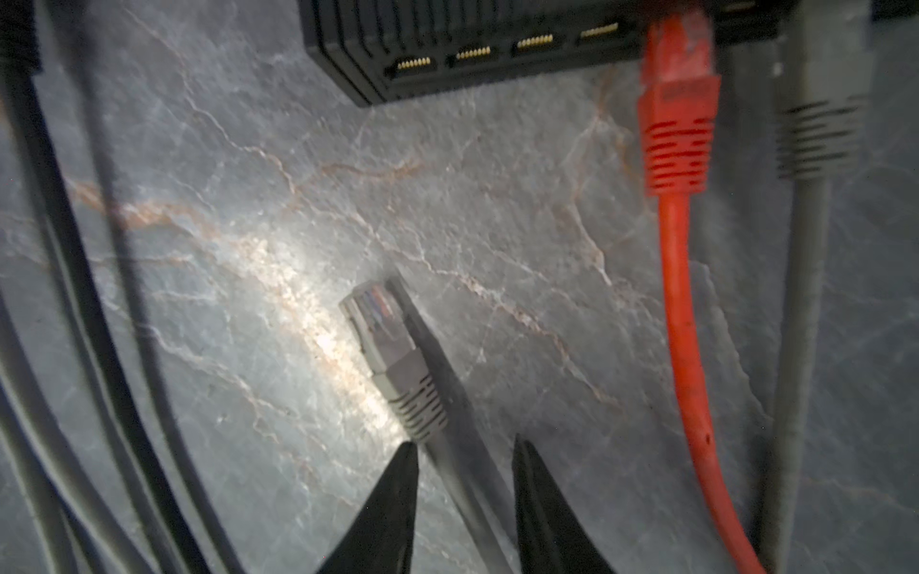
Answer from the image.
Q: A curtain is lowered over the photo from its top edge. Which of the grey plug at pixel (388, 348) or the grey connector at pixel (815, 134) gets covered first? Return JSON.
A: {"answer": "the grey connector"}
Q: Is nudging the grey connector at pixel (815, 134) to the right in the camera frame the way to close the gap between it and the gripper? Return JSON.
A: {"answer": "no"}
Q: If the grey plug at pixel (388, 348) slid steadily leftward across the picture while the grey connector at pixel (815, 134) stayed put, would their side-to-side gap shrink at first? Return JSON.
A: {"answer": "no"}
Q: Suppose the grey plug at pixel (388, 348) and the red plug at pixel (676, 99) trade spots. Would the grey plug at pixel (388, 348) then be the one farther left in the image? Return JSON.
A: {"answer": "no"}
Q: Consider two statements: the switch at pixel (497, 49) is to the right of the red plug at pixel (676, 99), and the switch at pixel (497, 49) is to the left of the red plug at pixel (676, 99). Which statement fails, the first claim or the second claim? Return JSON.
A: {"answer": "the first claim"}
